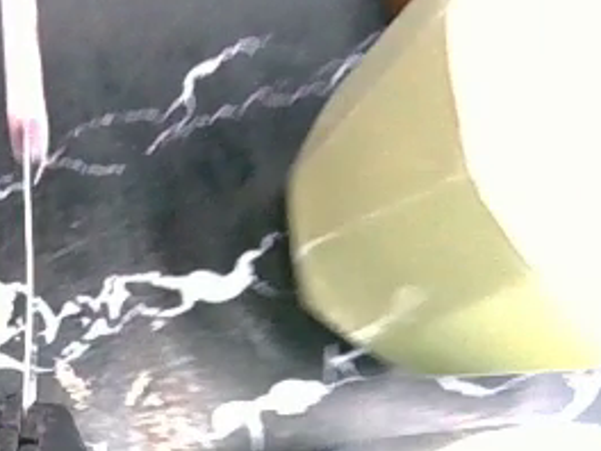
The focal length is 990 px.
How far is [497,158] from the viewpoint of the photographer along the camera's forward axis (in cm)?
15.3

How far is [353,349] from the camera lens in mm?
261

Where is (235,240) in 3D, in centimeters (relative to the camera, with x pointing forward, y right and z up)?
(25.7, -1.7, -0.4)

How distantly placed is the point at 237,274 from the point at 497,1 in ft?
0.381

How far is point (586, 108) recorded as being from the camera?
16.0 cm

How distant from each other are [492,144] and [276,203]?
0.379 feet

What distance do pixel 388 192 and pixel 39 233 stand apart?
3.86 inches

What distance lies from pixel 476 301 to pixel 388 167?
0.028 m

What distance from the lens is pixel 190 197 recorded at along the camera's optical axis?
0.840 ft

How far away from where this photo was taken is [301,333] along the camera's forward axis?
0.257 metres

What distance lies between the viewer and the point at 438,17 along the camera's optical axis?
0.534 ft

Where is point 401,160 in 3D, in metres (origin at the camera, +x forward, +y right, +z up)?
(0.176, 0.016, 0.011)

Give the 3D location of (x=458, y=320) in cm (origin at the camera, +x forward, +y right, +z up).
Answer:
(18.5, 2.7, -1.7)

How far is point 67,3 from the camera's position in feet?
0.845

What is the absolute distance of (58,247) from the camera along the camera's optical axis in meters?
0.241

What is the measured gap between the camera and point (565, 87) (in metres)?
0.159

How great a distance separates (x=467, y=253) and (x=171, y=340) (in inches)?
3.93
